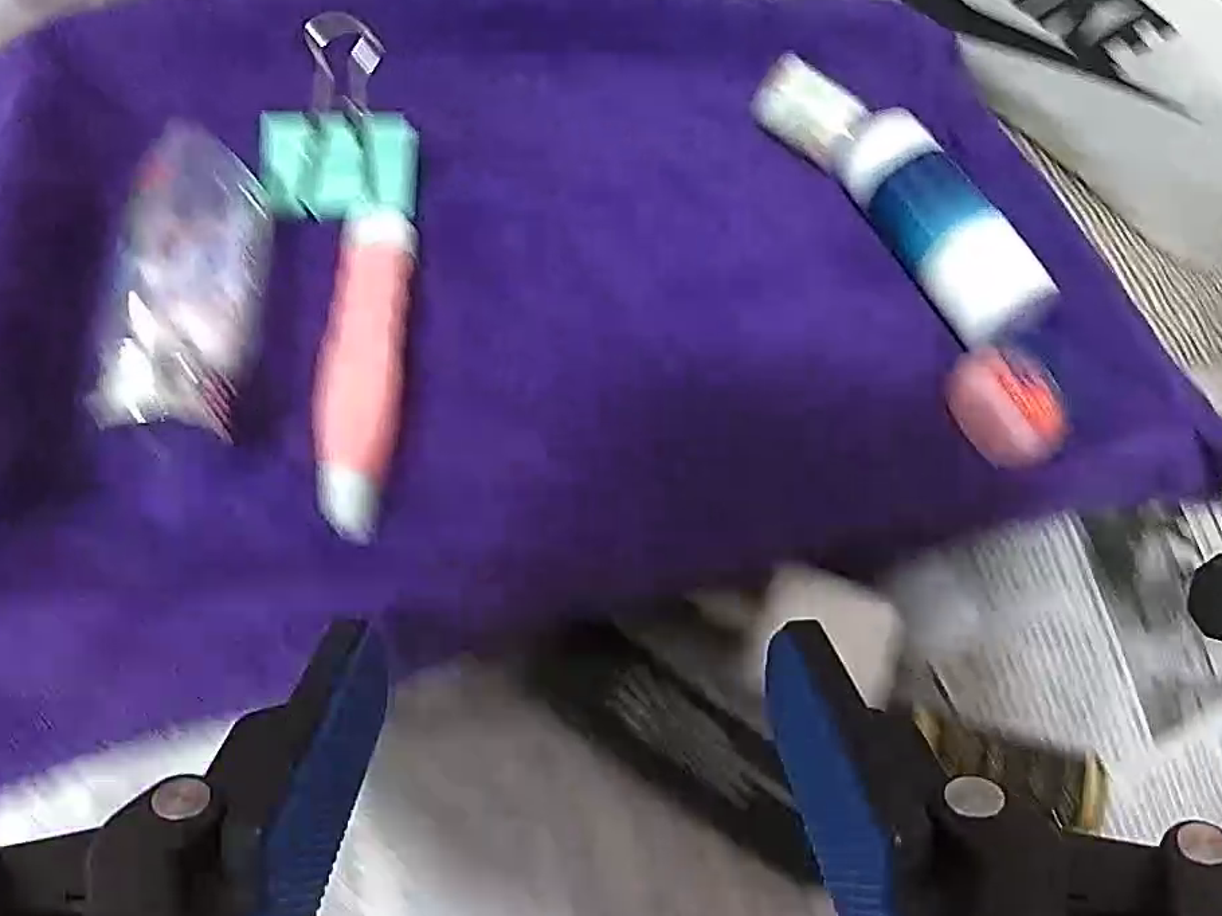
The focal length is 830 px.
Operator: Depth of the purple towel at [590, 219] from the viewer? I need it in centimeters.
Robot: It's 23.7 cm away.
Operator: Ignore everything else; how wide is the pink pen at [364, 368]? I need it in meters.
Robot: Something like 0.021 m.
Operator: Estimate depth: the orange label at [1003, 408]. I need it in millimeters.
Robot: It's 208 mm away.
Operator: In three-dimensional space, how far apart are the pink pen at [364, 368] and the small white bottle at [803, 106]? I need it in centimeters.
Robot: They're about 17.5 cm apart.
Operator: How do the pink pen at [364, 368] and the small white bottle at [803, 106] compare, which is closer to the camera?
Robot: It looks like the pink pen is nearer.
